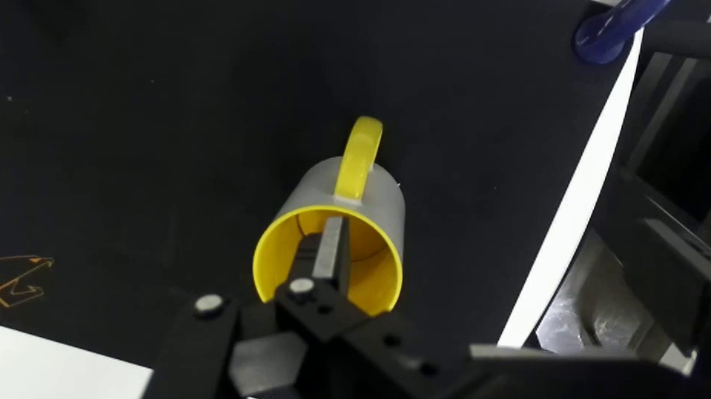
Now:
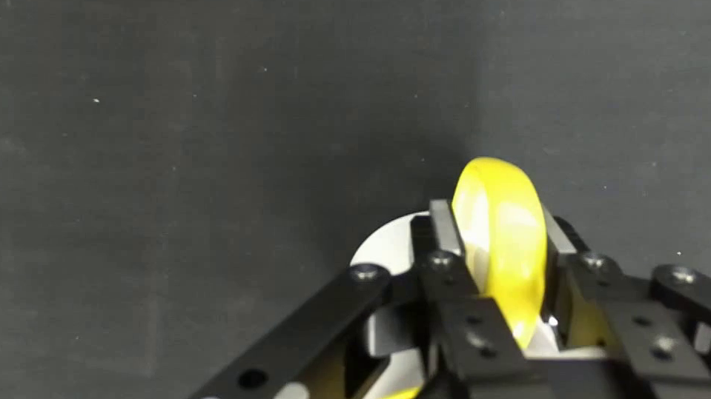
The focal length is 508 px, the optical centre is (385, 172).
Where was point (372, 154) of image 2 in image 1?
[307, 116]
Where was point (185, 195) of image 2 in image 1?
[198, 139]
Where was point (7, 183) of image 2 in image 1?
[94, 130]
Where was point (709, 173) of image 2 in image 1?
[507, 132]
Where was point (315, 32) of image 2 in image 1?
[274, 45]
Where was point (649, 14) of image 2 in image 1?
[458, 38]
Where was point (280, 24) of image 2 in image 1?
[255, 40]
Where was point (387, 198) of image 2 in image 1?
[317, 144]
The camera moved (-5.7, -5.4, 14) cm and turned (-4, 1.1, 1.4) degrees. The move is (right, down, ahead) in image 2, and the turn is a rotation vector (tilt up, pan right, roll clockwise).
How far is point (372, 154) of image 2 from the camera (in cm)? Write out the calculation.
In image 1: (307, 116)
Lens distortion: small
Without the rotation = (307, 116) rotated by (4, -1.1, -1.4) degrees = (294, 82)
Disparity in x = 294 - 372 = -78 px
Pixels from centre = 294 - 385 = -91 px
Depth = (focal length * move right - pixels from centre * move ahead) / disparity = (508 * (-5.7) - (-91) * 14) / (-78) = (-2895.6 - (-1274)) / (-78) = -1621.6 / (-78) = 20.8 cm
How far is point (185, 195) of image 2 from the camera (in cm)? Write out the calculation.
In image 1: (198, 139)
Lens distortion: small
Without the rotation = (198, 139) rotated by (4, -1.1, -1.4) degrees = (184, 108)
Disparity in y = 108 - 195 = -87 px
Pixels from centre = 108 - 172 = -64 px
Depth = (focal length * move down - pixels from centre * move ahead) / disparity = (508 * (-5.4) - (-64) * 14) / (-87) = (-2743.2 - (-896)) / (-87) = -1847.2 / (-87) = 21.2 cm
